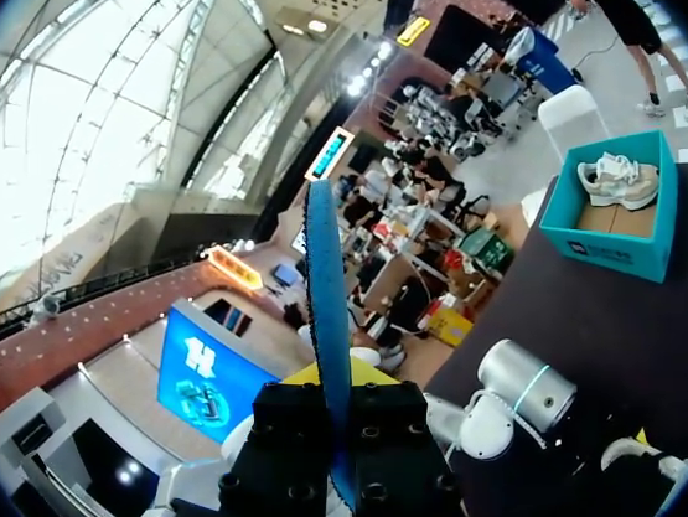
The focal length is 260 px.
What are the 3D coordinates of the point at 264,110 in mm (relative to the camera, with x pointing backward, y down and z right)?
(-5144, -3407, -1815)

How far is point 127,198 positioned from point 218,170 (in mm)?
2295

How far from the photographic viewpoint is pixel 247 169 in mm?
5615

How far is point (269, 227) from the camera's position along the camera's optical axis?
647.0cm

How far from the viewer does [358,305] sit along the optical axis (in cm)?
318.5

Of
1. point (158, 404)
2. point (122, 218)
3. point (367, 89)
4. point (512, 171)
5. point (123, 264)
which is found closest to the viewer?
point (158, 404)

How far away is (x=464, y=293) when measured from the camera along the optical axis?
1.99 m

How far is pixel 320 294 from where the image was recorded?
77 millimetres

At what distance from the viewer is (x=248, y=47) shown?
11.568 ft

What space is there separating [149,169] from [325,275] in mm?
4876

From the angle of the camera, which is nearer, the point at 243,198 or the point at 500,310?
the point at 500,310

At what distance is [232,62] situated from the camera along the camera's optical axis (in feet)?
11.47

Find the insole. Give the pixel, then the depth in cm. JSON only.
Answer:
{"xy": [325, 329], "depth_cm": 7.8}

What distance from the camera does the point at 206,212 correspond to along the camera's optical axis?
516.5 cm

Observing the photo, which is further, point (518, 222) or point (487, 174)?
point (487, 174)

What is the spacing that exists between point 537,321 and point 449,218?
264.9cm

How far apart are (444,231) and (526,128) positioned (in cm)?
193.6

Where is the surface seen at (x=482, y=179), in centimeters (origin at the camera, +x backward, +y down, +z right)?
(-325.4, -114.1, 199.1)
